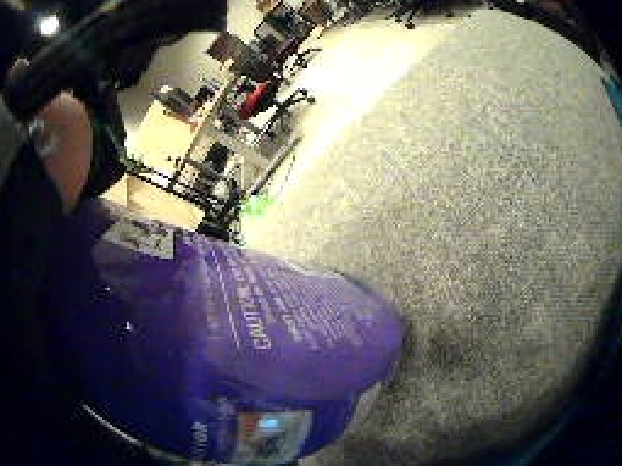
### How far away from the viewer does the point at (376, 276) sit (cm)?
10.1 centimetres

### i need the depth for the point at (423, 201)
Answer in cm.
9.4 centimetres

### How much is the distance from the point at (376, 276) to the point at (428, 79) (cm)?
16.9 centimetres

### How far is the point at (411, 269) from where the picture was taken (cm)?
8.9 centimetres

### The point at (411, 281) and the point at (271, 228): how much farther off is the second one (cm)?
10.6 centimetres

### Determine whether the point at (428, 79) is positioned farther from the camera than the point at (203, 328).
yep

